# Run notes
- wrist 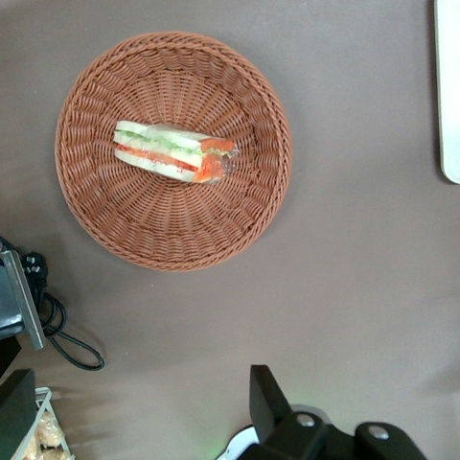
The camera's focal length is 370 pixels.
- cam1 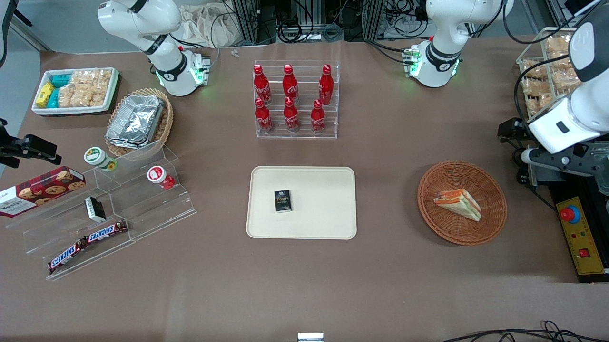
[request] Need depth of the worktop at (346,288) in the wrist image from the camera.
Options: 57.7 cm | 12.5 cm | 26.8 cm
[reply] 57.7 cm
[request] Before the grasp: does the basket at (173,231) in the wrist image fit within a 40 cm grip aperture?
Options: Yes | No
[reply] Yes
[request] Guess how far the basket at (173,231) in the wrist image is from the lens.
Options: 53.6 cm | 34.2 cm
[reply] 53.6 cm
